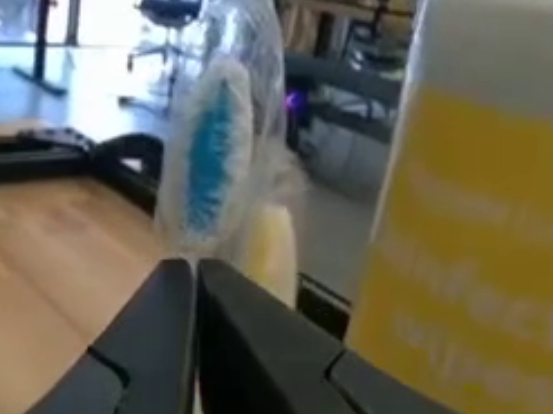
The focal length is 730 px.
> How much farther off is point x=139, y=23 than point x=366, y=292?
464.4 centimeters.
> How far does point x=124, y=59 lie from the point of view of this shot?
468.2 centimeters.
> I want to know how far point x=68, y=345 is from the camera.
38.0 centimeters.
